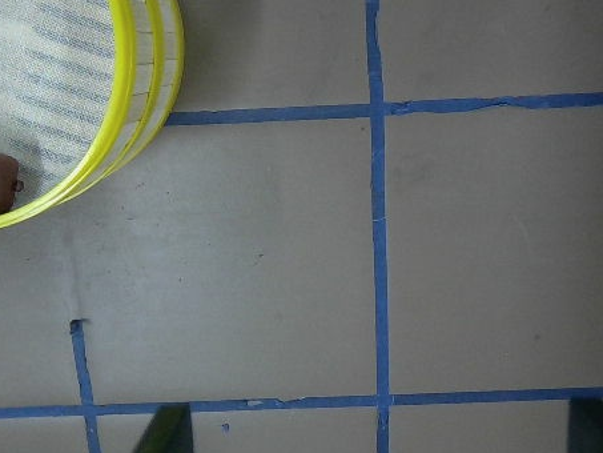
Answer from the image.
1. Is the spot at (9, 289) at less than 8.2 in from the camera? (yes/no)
no
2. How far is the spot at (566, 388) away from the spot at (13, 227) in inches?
18.1 in
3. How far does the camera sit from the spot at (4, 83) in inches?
14.8 in
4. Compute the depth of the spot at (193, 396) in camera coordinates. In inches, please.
20.7 in
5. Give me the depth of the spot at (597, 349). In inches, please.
19.4 in
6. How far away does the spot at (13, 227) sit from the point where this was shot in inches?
19.4 in
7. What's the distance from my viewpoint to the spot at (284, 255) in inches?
19.2 in
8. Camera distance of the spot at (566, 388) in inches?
19.9 in
